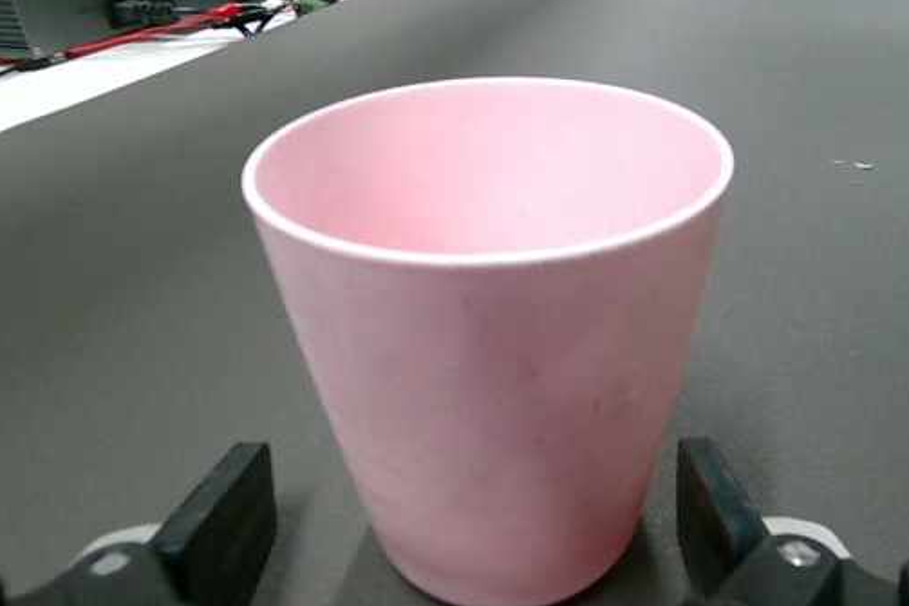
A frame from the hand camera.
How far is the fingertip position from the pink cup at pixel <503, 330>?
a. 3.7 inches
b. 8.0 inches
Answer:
a
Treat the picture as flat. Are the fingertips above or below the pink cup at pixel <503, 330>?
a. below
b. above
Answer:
a
